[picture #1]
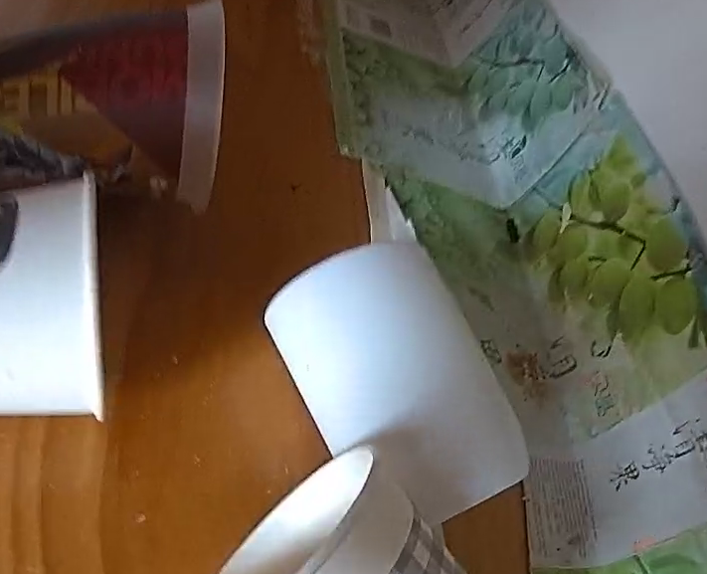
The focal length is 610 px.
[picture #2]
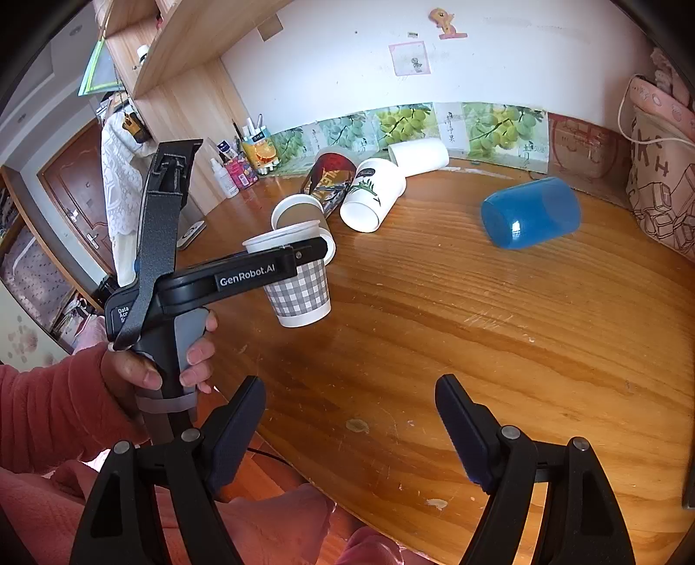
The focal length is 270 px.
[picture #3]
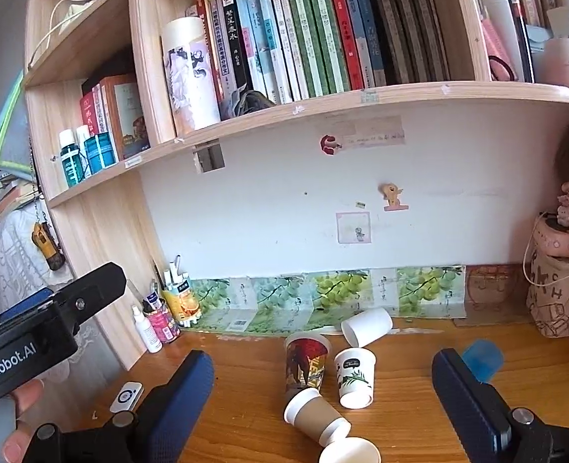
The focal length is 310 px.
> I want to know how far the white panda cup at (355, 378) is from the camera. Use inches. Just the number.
17.1
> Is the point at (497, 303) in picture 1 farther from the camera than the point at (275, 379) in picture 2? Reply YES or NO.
YES
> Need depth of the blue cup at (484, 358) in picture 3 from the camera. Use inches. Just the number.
15.2
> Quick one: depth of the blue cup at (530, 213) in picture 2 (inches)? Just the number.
7.8
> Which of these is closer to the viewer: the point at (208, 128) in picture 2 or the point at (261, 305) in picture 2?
point at (261, 305) in picture 2
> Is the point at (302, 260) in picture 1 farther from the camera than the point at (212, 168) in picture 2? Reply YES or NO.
NO
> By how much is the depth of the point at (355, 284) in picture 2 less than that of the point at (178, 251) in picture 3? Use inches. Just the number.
22.0
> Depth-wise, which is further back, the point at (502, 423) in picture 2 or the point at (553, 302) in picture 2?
point at (553, 302) in picture 2
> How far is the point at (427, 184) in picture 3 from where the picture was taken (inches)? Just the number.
21.9
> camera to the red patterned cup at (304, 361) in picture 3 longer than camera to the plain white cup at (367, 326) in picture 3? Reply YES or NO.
NO
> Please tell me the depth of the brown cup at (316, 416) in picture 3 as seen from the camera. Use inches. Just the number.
15.1
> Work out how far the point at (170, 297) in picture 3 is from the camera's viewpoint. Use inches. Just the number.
30.1
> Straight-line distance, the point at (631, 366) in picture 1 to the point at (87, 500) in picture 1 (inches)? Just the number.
8.9
